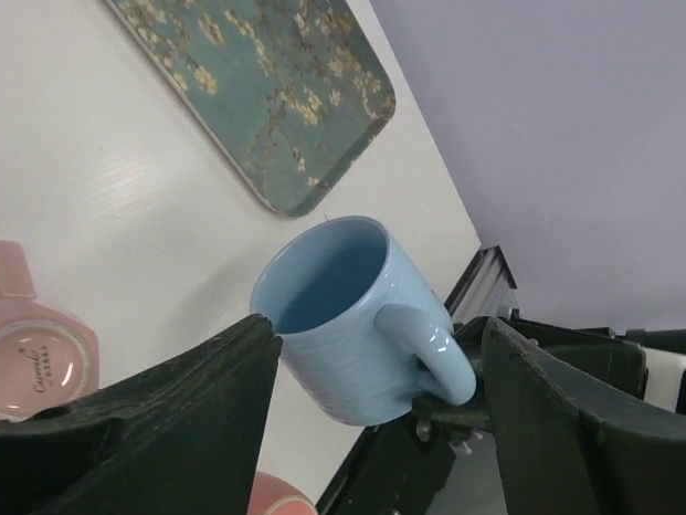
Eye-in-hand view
Query: Sweeping your eyes left to right across the picture, which one do you see second, the faceted pink mug near 9,354 or the blue mug near 348,370?
Result: The blue mug.
Query: With a barrier placed midway between the blue mug near 348,370 and the faceted pink mug near 9,354, which side of it in the image, right or left, would the arm reach to grab the faceted pink mug near 9,354?
Result: Left.
